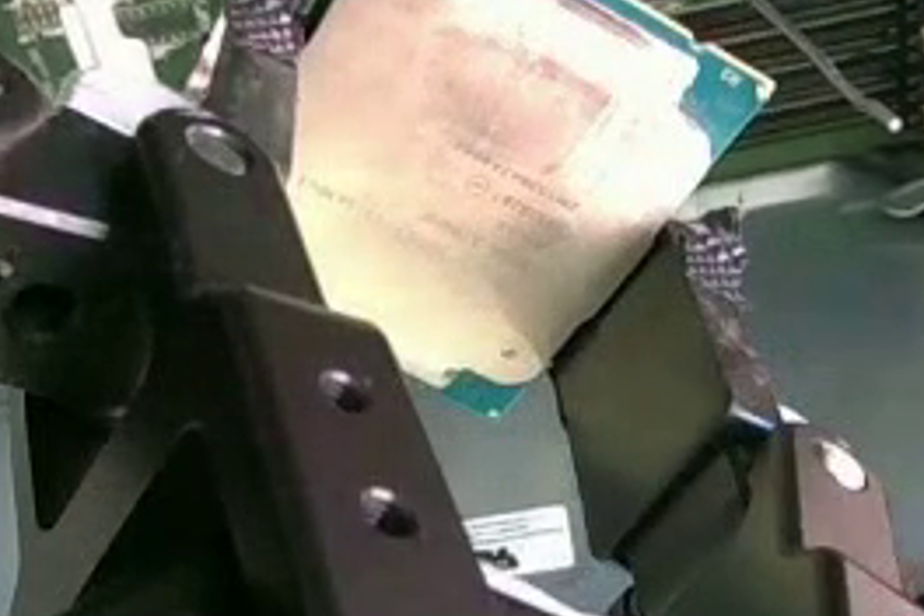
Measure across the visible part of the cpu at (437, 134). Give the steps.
True size ≈ 4.2 cm
Edges: (299, 52), (639, 254)
Size in the image = sqrt((639 - 299)^2 + (254 - 52)^2) = 395 px
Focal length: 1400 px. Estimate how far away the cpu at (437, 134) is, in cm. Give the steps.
Depth = focal length * true size / size in the image = 1400 * 4.2 / 395 = 14.9 cm
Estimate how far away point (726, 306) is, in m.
0.14
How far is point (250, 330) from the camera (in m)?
0.09
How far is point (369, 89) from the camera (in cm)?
13.9
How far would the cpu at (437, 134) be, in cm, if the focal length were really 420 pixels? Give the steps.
Depth = focal length * true size / size in the image = 420 * 4.2 / 395 = 4.5 cm
